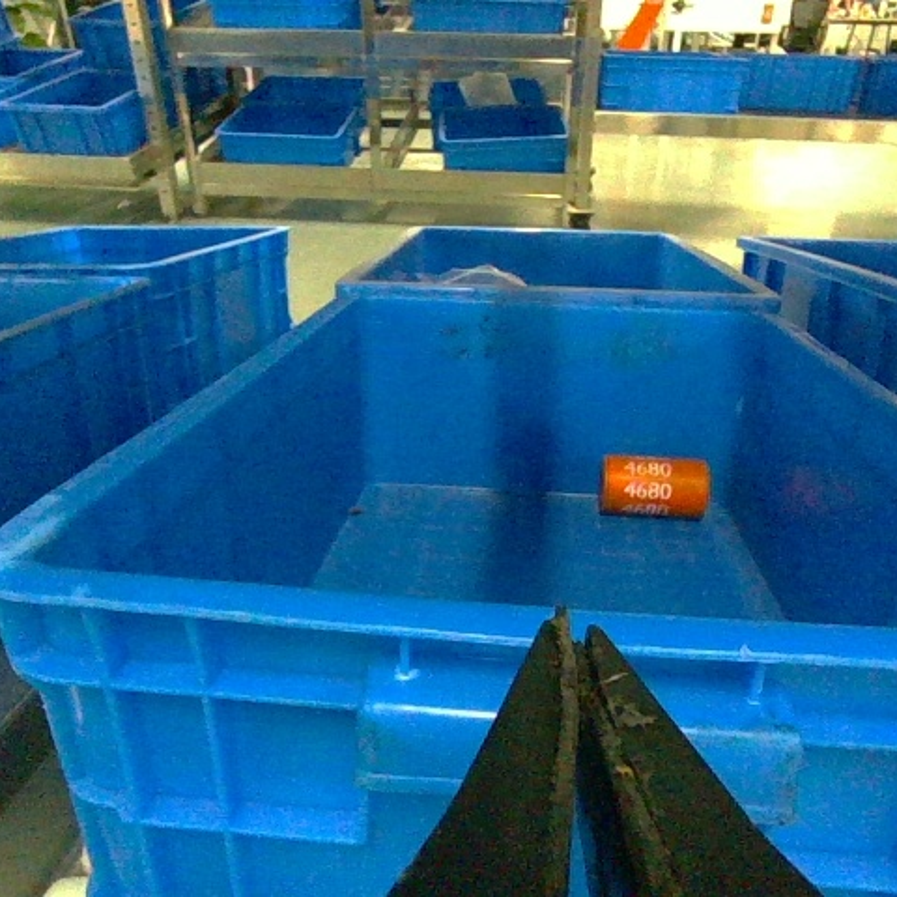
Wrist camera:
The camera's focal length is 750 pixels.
**Can I get the width of the small orange plastic cap near (641, 486)?**
4.2 cm

**What's the end-to-end length of the small orange plastic cap near (641, 486)?**
7.8 cm

**Can you tell how far the small orange plastic cap near (641, 486) is from the camera?**
55.4 cm

